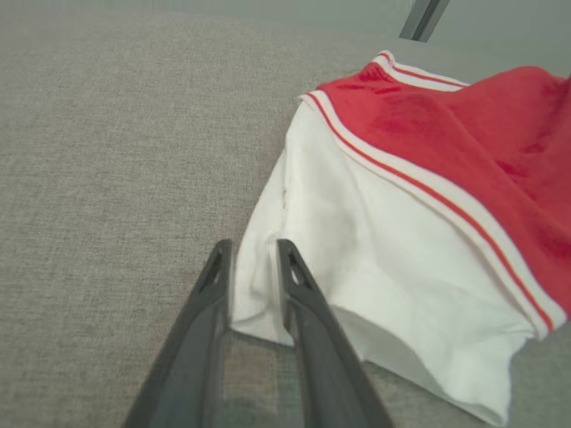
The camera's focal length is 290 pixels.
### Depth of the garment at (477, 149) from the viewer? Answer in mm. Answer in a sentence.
The camera is 143 mm from the garment at (477, 149).

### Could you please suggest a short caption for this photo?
Gripper above cloth on a grey surface

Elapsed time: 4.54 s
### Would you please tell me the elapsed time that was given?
The elapsed time given is 4.54 s.

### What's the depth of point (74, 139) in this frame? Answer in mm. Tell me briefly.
Somewhere near 146 mm.

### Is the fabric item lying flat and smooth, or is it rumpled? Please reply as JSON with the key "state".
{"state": "rumpled"}

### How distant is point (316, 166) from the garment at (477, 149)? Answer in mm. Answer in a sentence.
The distance is about 78 mm.

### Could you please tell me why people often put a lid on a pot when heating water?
A lid keeps heat in, so the water boils sooner.

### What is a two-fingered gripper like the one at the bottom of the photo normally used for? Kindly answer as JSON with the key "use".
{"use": "grasping and holding objects"}

